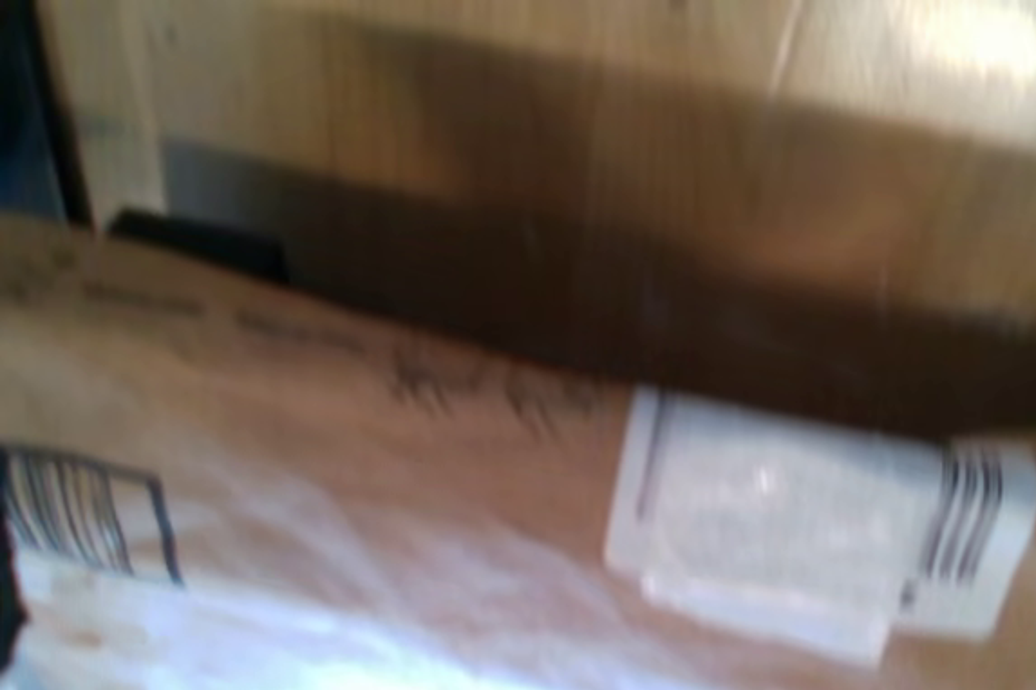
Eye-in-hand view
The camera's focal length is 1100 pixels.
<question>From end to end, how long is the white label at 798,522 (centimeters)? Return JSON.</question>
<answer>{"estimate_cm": 7.5}</answer>
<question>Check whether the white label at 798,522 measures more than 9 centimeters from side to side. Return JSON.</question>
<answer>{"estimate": false}</answer>
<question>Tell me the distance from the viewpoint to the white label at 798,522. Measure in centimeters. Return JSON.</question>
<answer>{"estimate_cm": 20.8}</answer>
